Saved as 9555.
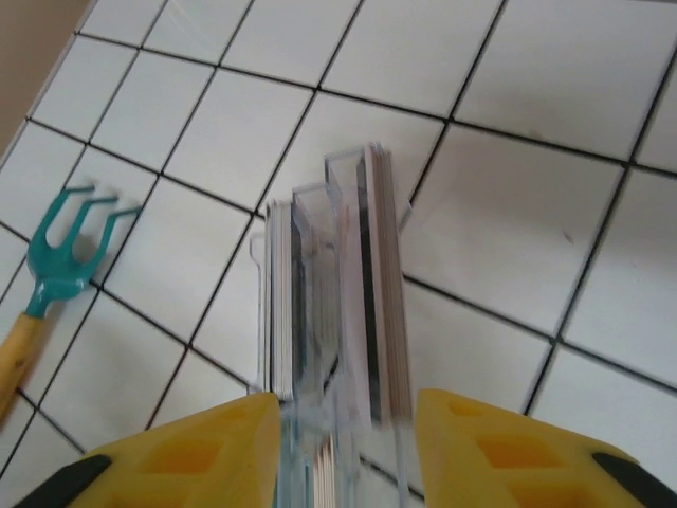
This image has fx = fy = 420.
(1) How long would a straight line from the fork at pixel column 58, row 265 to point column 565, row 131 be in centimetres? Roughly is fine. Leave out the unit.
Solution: 36
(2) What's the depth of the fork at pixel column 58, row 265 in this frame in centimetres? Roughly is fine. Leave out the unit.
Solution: 31
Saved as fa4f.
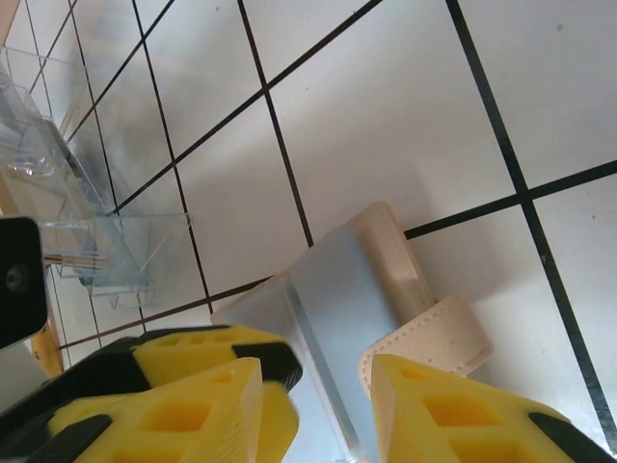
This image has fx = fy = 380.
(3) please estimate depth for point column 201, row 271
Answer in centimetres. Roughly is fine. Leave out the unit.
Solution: 26
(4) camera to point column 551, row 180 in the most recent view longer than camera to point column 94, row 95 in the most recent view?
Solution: No.
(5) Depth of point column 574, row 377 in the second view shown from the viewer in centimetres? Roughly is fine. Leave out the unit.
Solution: 13
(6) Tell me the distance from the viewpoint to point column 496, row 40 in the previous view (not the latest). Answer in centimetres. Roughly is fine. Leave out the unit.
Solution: 26
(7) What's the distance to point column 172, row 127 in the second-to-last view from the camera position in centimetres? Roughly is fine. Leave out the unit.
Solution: 34
